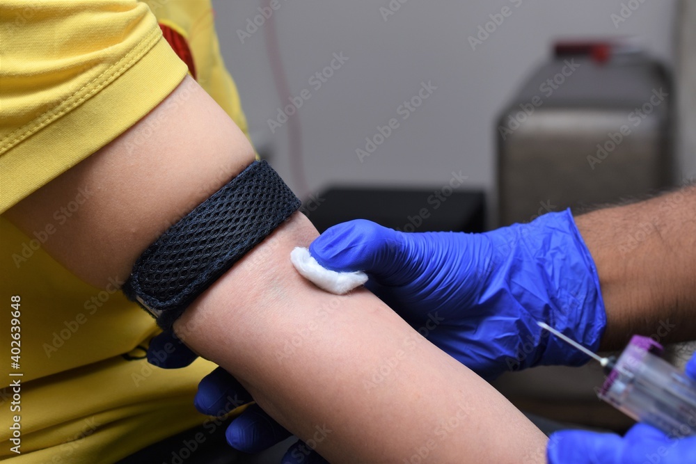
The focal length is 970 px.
Planning a pinch grasp: is the mesh tourniquet band near (x=209, y=242) narrower than the 0.04 meters finger gap?
Yes.
Could you tell me how long the white cotton ball near (x=325, y=274) is in the real world in metres?
0.033
The needle near (x=575, y=344), length end to end in metres?
0.035
